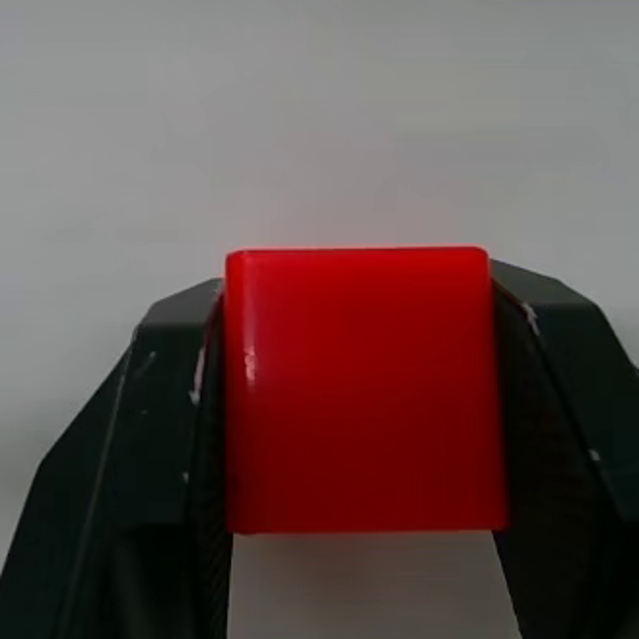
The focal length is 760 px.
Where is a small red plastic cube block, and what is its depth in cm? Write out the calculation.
Pixel: (360, 350)
Endpoints: (362, 251), (367, 531)
Size in the image = √((367 - 362)² + (531 - 251)²) = 280 px
True size ≈ 2.8 cm
Depth = focal length · true size / size in the image = 760 · 2.8 / 280 = 7.6 cm
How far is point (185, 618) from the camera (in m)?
0.06
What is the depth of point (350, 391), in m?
0.08
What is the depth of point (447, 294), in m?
0.08
